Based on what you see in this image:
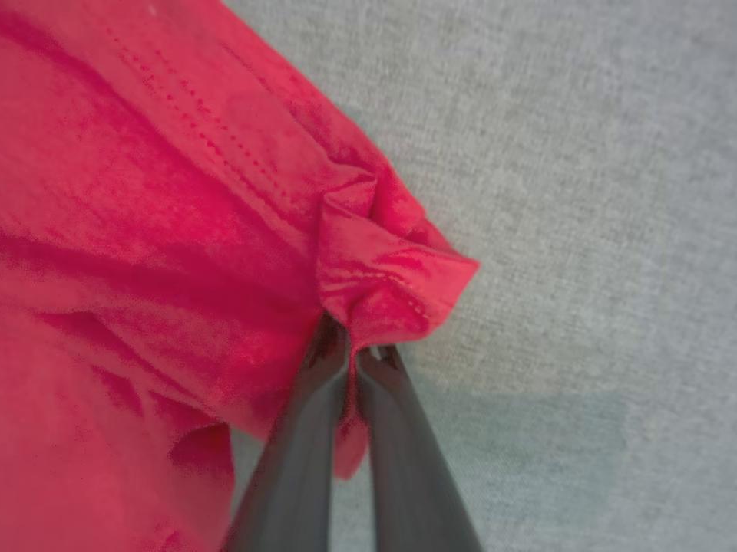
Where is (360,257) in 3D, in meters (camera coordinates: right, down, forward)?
(-0.002, -0.004, 0.088)

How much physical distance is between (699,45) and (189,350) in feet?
0.493

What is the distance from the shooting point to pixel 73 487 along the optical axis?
97mm

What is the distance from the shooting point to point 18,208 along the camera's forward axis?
81 mm

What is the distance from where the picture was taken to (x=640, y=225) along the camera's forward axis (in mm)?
102

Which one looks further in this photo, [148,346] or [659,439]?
[659,439]

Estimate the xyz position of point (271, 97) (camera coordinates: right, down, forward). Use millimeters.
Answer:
(-22, -41, 83)

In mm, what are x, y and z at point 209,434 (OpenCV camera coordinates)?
(-44, 44, 101)

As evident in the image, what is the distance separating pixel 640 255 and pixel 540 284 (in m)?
0.028

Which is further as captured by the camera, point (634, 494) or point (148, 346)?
point (634, 494)

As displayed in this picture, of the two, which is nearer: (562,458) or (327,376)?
(327,376)

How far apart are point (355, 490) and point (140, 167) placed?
0.337 feet

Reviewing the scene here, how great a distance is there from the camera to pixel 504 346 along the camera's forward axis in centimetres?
10.4

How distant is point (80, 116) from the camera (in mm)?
80

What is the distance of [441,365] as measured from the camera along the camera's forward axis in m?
0.103

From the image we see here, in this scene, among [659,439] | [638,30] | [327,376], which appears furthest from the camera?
[659,439]

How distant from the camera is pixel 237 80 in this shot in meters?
0.082

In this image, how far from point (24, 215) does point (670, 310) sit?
6.65 inches

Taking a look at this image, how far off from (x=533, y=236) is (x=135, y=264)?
100mm

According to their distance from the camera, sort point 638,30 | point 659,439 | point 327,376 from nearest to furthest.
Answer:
point 327,376 → point 638,30 → point 659,439

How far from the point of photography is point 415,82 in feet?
0.293

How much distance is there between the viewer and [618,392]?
11.1 centimetres

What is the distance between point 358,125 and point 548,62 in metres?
0.048
